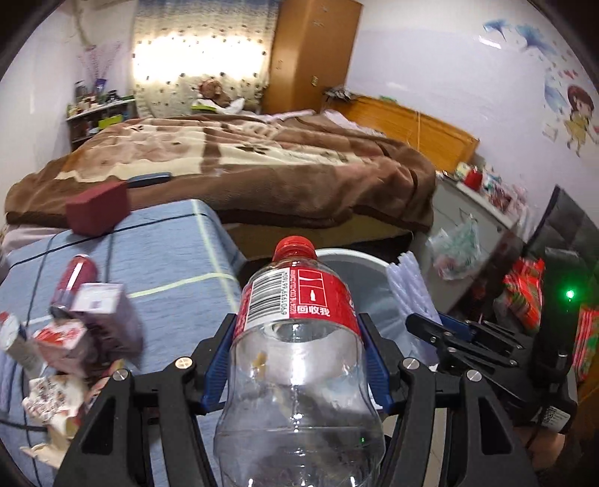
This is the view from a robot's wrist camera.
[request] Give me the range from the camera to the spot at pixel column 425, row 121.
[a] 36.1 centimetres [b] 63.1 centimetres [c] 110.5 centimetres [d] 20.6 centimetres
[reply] c
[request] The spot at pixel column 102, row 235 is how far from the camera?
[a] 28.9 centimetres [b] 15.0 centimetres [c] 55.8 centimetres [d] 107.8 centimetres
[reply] a
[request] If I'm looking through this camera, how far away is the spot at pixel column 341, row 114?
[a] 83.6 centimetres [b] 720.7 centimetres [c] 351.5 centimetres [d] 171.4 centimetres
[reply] d
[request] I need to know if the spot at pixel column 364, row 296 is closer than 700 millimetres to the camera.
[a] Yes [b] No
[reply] a
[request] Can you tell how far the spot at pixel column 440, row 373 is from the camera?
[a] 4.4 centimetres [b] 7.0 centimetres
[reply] b
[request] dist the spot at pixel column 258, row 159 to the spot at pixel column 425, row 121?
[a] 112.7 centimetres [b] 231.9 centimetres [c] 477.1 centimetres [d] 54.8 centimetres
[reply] a
